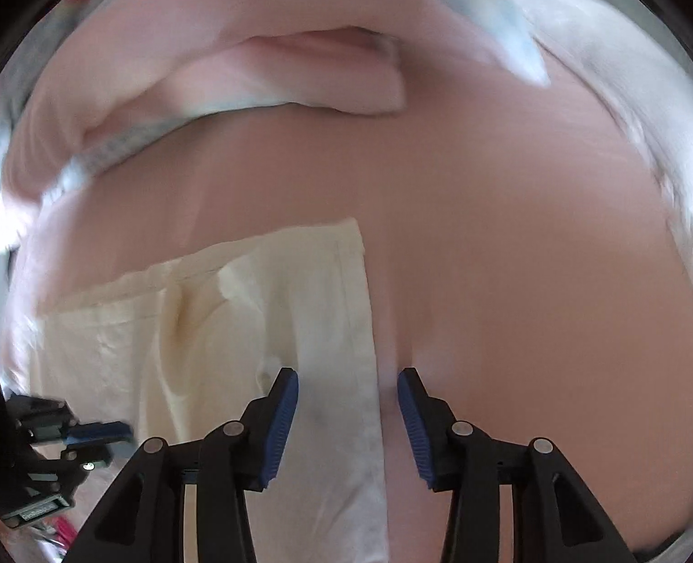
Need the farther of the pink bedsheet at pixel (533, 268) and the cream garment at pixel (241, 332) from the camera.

The cream garment is more distant.

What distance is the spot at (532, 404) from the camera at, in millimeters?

The spot at (532, 404) sits about 104 mm away.

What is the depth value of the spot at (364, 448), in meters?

Approximately 0.119 m.

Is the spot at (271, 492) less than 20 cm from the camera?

Yes

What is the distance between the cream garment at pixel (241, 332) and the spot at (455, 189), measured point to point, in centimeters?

Around 14.6 cm, point to point.

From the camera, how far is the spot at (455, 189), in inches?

5.7 in, roughly.

